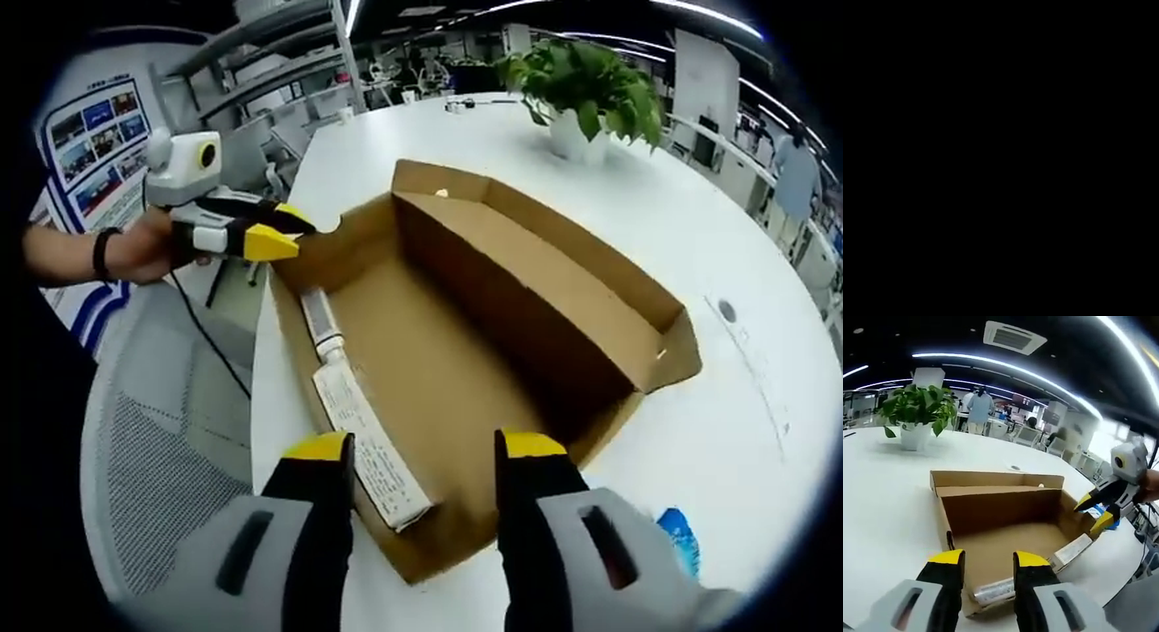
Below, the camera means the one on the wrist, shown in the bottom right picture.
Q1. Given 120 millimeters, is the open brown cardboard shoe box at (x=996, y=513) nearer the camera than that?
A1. No

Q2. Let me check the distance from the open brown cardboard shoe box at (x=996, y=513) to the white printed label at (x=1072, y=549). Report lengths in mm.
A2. 158

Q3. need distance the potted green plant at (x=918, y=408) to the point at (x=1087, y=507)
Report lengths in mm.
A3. 582

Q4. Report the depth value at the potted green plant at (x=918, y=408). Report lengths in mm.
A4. 393

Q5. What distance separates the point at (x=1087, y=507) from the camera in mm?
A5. 251

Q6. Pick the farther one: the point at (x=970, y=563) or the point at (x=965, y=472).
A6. point at (x=965, y=472)

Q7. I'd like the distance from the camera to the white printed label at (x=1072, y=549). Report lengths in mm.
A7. 185

